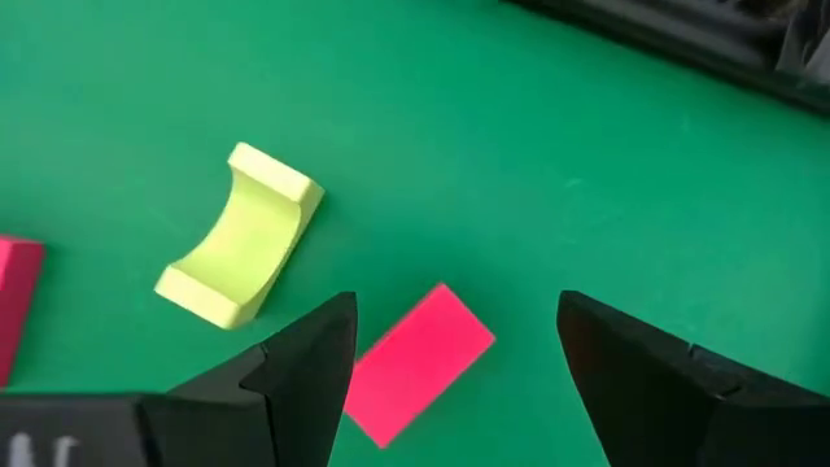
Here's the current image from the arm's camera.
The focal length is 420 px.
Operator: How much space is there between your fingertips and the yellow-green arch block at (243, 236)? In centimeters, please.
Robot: 9.1cm
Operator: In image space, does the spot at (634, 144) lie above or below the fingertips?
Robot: Above
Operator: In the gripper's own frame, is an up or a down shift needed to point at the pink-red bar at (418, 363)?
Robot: Down
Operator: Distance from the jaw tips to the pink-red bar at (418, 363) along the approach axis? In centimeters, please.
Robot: 3.1cm
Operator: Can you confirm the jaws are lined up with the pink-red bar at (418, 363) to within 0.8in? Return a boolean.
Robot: False
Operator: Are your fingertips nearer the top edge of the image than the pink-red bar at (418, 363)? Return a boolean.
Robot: True
